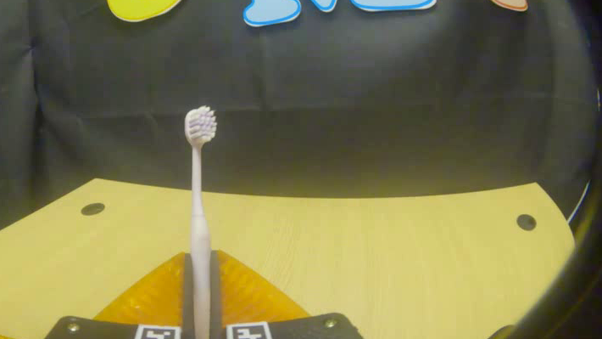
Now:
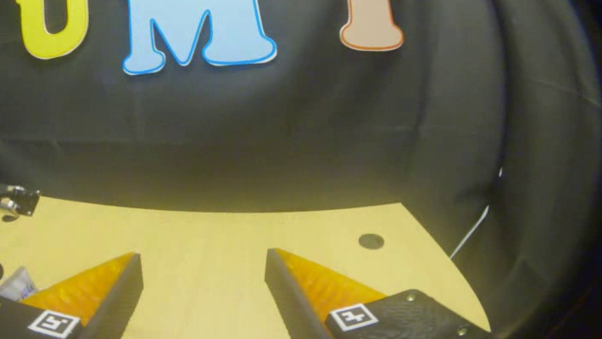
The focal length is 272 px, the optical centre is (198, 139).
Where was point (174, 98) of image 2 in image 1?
[315, 51]
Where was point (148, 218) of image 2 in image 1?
[281, 211]
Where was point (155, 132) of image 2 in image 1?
[294, 97]
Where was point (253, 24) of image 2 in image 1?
out of view
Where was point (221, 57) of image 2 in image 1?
[373, 1]
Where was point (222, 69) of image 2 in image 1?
[375, 15]
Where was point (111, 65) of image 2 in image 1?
[226, 19]
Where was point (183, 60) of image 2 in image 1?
[325, 5]
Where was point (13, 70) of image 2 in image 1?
[97, 41]
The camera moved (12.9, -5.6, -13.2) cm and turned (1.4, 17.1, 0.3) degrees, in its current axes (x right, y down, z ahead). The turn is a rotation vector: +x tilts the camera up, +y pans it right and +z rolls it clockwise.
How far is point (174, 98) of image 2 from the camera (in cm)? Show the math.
Match in image 1: (315, 51)
Lens distortion: too large to triangulate
Depth ≈ 59.6 cm
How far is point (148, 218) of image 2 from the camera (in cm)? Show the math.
Match in image 1: (281, 211)
Lens distortion: too large to triangulate
Depth ≈ 62.3 cm
